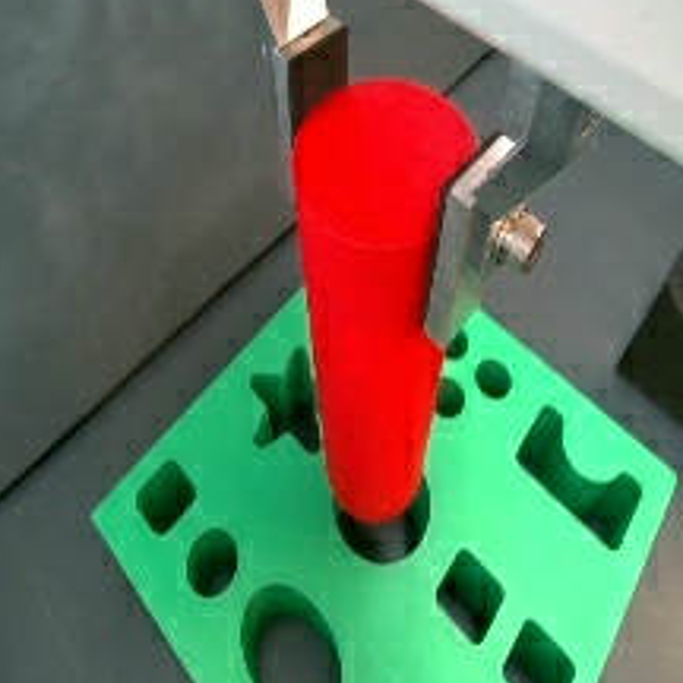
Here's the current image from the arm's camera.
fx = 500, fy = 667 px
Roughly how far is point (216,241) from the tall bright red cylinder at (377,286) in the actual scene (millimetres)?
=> 284 millimetres.
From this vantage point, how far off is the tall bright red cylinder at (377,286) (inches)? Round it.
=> 5 inches.
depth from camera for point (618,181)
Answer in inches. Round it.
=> 18 inches.
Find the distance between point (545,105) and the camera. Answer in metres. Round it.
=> 0.10 metres.
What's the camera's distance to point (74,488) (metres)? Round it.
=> 0.32 metres.
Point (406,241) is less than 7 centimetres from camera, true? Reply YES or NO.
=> NO.
